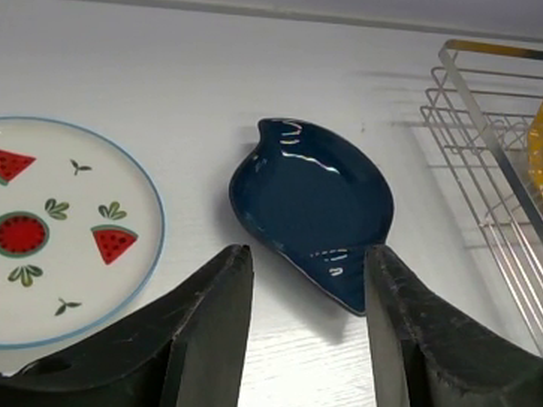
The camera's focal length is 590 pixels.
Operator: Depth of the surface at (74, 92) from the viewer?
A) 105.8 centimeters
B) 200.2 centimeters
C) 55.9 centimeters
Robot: C)
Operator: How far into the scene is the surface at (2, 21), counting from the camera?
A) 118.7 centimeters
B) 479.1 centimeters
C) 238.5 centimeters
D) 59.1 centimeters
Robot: D)
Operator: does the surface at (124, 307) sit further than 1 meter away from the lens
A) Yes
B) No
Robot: B)
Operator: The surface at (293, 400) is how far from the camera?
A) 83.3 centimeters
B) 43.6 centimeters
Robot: B)
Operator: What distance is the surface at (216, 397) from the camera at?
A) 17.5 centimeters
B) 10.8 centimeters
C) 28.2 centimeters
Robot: B)
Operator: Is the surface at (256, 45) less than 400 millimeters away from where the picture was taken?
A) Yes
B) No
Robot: B)
